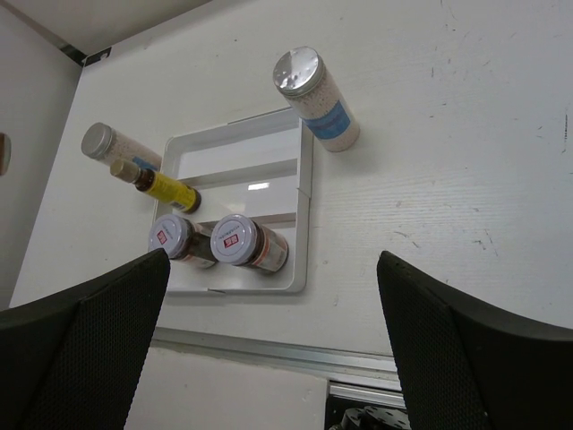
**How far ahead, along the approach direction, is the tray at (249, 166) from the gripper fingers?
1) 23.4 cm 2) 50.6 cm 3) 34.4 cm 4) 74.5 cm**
3

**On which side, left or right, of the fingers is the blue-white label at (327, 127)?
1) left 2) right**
2

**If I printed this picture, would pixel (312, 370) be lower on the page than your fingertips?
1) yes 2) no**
1

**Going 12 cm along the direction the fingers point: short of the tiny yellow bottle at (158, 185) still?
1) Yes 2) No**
1

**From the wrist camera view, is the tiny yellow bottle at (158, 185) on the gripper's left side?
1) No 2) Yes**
2

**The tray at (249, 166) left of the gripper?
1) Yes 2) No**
1

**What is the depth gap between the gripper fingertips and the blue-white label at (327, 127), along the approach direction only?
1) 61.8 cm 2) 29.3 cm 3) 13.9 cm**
2

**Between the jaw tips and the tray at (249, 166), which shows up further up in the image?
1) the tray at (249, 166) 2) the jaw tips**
1

